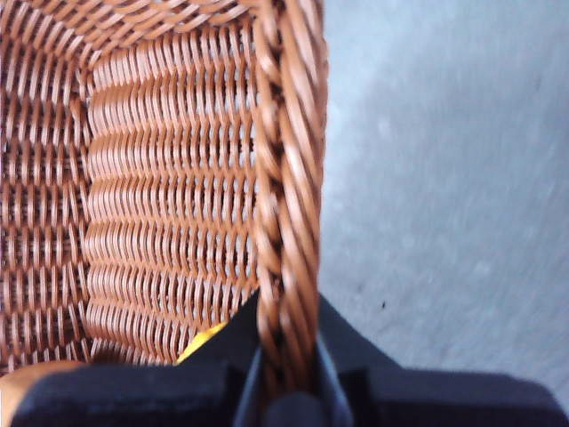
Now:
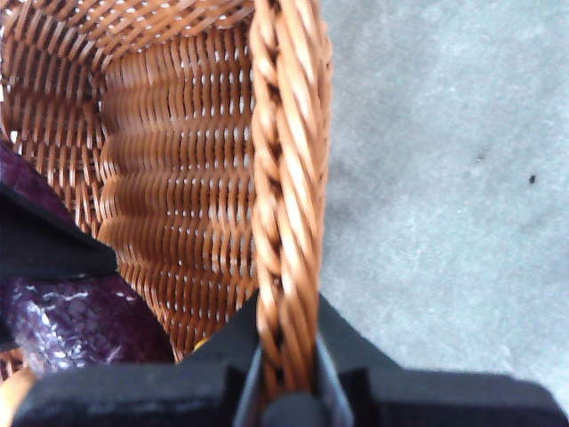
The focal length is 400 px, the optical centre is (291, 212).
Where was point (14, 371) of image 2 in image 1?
hidden
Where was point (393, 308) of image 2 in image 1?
hidden
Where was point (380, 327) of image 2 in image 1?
hidden
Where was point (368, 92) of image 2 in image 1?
hidden
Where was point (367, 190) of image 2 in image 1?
hidden
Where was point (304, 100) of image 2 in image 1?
moved
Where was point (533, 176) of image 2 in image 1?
[384, 304]
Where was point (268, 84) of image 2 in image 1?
moved
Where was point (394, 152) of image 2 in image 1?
hidden
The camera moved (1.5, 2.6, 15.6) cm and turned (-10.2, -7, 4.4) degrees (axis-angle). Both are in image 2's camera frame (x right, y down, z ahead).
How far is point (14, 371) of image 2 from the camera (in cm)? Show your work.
In image 1: hidden, so can't triangulate
Depth ≈ 21.0 cm
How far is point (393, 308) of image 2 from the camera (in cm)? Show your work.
In image 1: hidden, so can't triangulate
Depth ≈ 20.6 cm
